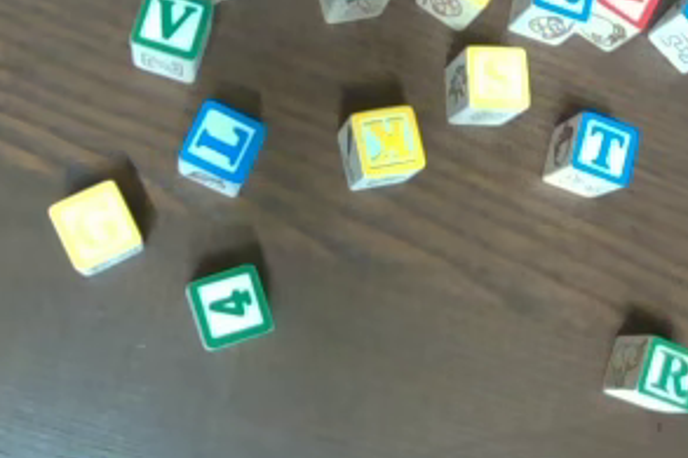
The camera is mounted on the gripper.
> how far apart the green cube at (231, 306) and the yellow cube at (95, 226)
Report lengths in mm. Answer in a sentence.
The direct distance between the green cube at (231, 306) and the yellow cube at (95, 226) works out to 66 millimeters.
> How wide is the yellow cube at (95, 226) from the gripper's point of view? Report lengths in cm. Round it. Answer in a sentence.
For the yellow cube at (95, 226), the width is 3 centimeters.
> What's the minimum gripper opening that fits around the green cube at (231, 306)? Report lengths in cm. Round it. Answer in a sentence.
To grasp the green cube at (231, 306), the gripper must open about 3 centimeters.
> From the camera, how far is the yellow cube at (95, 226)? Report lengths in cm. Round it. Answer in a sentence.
Looking through the camera, the yellow cube at (95, 226) is about 32 centimeters away.
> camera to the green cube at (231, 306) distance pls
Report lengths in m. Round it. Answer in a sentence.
The green cube at (231, 306) sits 0.33 meters from the camera.
